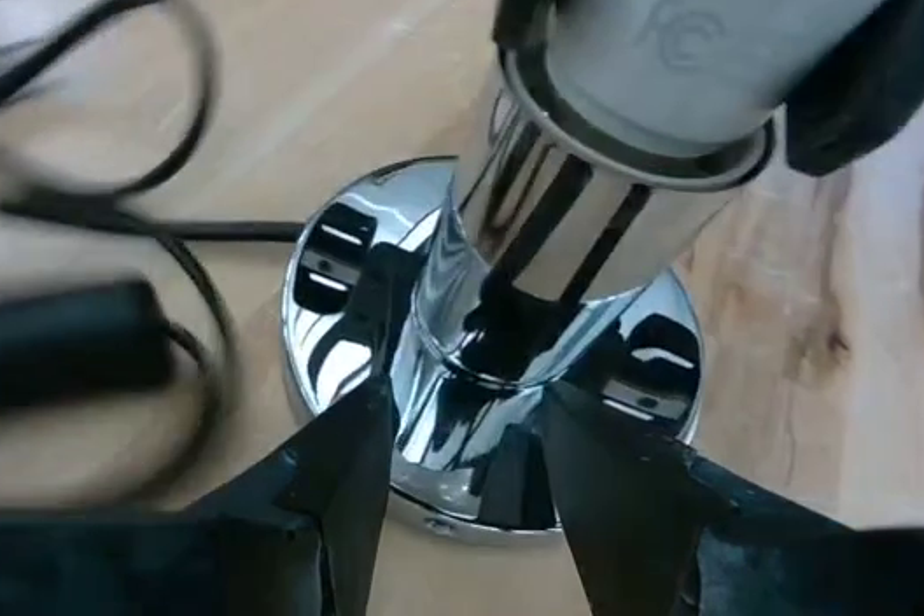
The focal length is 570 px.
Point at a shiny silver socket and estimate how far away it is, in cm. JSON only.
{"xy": [546, 224], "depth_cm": 8.0}
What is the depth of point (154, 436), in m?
0.12
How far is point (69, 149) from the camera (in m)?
0.16
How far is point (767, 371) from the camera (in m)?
0.16
